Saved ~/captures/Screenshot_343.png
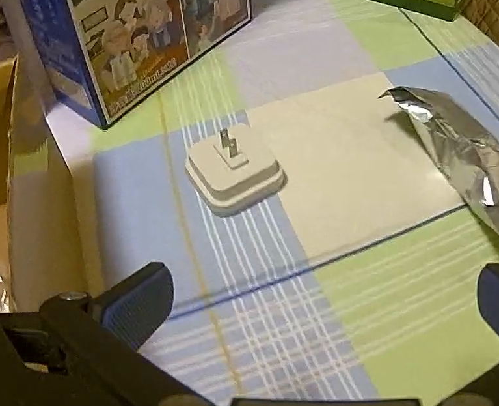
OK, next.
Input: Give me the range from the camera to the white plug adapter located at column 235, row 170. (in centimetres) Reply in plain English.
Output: Maybe 36.3 cm.
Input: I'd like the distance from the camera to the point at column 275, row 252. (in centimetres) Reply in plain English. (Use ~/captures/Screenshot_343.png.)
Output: It's 34.9 cm away.
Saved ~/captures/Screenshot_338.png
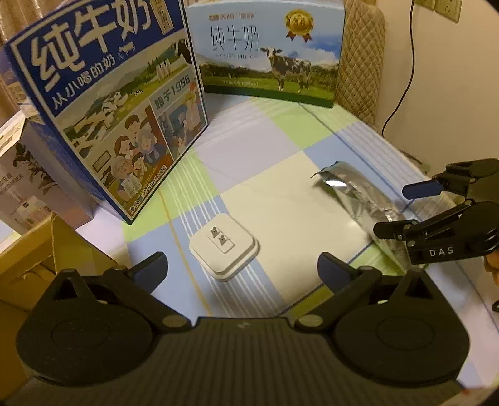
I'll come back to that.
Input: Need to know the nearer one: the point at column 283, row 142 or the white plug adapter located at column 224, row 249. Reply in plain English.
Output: The white plug adapter located at column 224, row 249 sits closer.
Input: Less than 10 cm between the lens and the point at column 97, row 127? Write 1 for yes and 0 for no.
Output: 0
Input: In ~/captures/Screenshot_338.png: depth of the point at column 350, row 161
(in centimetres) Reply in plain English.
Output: 33.1 cm or so.
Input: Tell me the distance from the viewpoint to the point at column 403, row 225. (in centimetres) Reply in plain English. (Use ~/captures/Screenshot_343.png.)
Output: Looks like 35.0 cm.
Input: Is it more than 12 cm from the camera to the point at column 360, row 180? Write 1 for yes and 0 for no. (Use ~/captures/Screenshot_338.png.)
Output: 1
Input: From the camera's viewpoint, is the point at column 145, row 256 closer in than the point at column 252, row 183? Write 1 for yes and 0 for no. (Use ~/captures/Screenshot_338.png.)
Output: 1
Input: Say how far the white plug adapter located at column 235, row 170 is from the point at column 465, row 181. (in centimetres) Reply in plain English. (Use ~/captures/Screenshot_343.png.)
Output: I get 17.3 cm.
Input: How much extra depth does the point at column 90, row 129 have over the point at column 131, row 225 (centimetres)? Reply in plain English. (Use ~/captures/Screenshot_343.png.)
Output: Approximately 7.0 cm.
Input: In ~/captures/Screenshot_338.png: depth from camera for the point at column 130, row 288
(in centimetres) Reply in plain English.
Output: About 7.6 cm.
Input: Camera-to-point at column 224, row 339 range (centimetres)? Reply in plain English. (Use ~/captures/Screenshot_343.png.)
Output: Roughly 31.3 cm from the viewpoint.
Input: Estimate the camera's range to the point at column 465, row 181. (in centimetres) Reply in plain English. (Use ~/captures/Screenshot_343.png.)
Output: I'd estimate 33.7 cm.
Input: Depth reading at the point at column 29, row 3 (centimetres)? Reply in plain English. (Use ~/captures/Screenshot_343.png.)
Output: The point at column 29, row 3 sits about 36.9 cm away.
